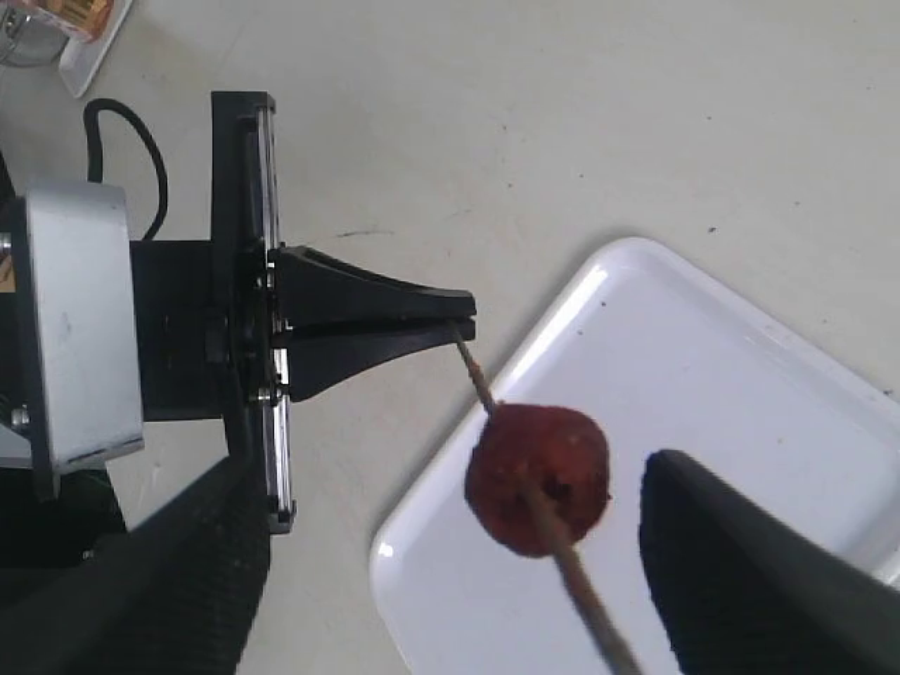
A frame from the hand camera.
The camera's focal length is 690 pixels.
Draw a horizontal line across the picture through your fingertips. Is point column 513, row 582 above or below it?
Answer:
Below.
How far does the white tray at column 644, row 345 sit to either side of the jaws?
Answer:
Right: 10.2 cm.
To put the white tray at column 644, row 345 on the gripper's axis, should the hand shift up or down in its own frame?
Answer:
Down.
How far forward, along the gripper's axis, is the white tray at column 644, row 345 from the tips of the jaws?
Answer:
Approximately 22.4 cm.
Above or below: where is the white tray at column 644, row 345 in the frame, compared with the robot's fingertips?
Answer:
Above.
